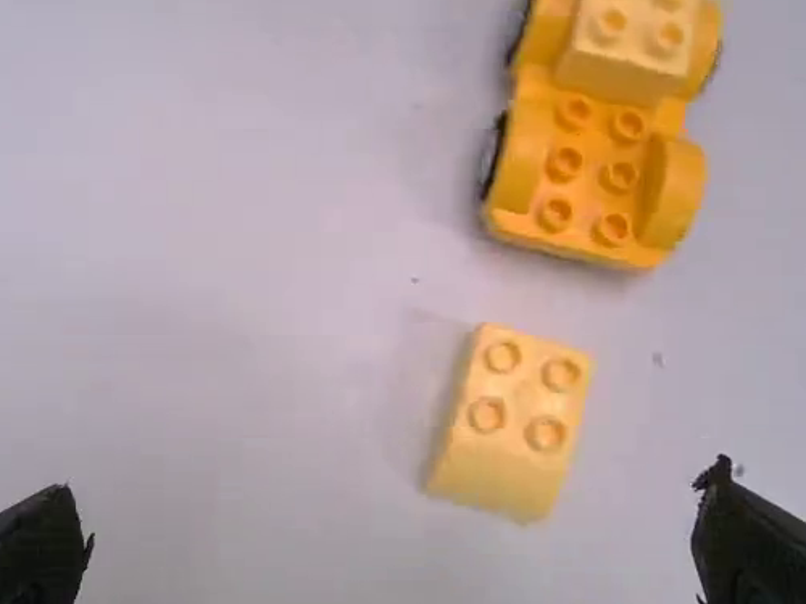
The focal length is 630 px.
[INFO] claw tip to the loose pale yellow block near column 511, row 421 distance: 3 in.
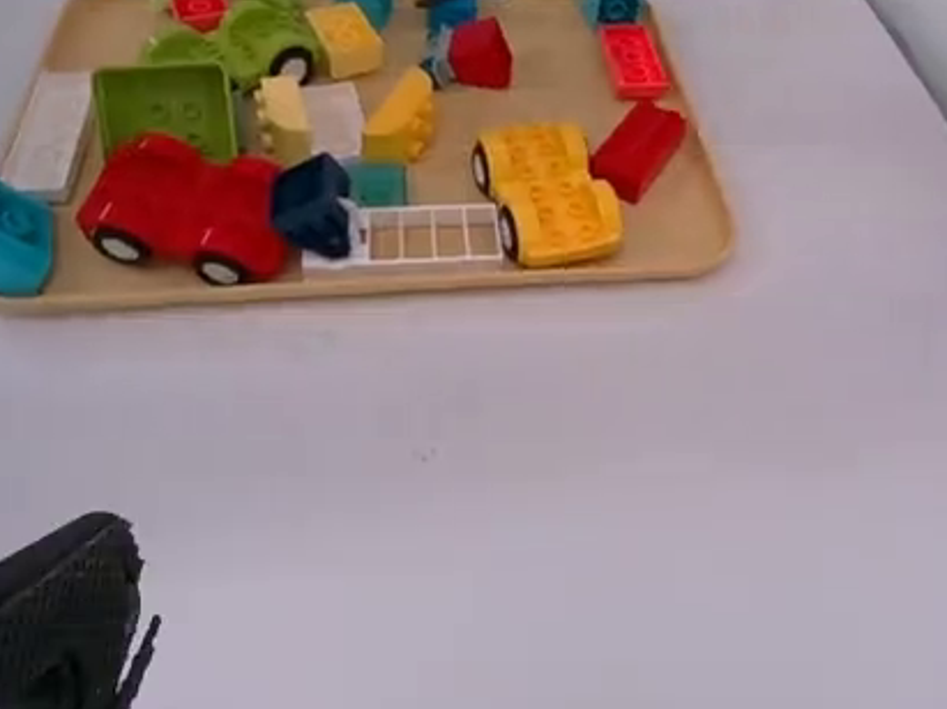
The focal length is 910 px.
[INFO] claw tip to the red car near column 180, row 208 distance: 15 in.
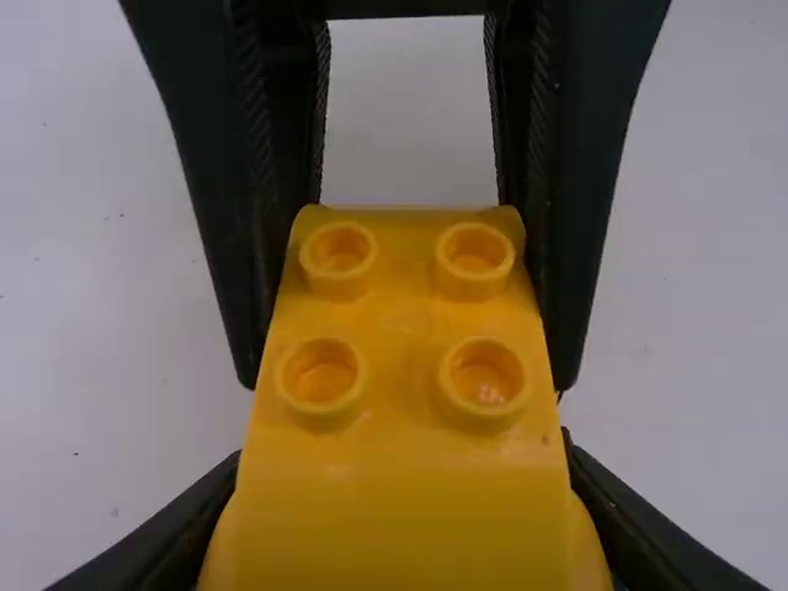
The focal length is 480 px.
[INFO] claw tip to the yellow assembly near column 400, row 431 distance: 2 in.
